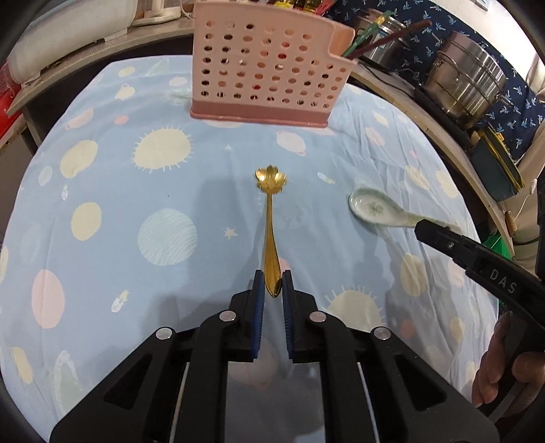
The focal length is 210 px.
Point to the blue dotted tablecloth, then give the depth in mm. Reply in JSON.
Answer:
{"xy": [102, 190], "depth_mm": 142}

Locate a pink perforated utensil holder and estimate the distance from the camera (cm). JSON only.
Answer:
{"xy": [268, 71], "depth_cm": 18.0}

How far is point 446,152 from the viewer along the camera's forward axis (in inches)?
15.00

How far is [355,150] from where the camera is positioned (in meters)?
0.251

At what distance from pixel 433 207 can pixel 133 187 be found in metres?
0.357

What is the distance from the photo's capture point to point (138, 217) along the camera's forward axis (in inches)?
5.63

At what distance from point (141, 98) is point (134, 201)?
185mm

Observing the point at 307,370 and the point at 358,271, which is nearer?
the point at 307,370

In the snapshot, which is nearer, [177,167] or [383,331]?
[383,331]

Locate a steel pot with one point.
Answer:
[467, 81]

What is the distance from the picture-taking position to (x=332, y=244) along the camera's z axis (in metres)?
0.173

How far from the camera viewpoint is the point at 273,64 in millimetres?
173

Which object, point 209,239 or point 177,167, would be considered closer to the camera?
point 209,239

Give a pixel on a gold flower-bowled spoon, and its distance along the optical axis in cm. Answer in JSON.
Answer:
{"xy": [270, 218], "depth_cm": 17.0}

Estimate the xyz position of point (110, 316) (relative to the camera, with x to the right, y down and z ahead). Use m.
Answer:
(-0.112, 0.066, 0.101)

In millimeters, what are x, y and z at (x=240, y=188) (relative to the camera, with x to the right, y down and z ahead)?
(-28, -28, 179)

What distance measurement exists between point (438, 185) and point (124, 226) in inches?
16.84

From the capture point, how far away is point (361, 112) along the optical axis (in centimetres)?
31.6

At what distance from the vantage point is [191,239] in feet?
0.482

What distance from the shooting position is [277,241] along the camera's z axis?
0.162 metres

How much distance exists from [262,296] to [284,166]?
141mm
